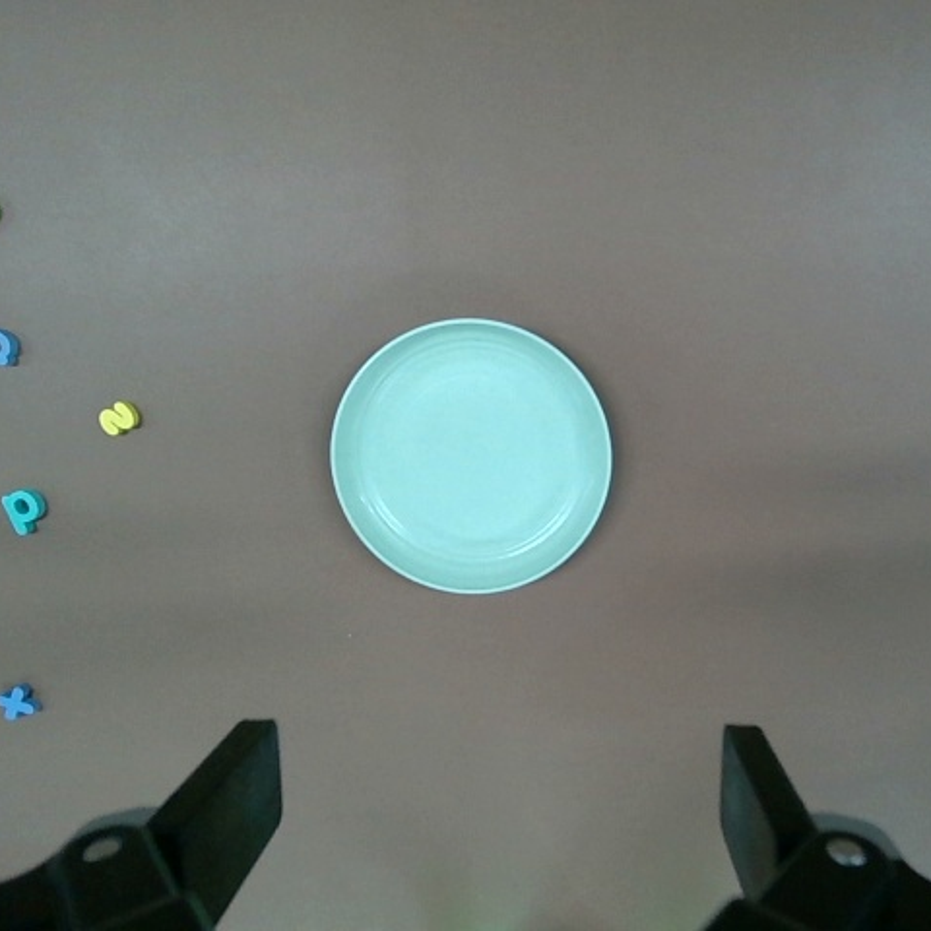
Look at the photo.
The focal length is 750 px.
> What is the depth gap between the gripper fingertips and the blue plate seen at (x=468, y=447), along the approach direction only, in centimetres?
About 39.3 cm.
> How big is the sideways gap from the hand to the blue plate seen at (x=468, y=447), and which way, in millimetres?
Probably 51 mm left.
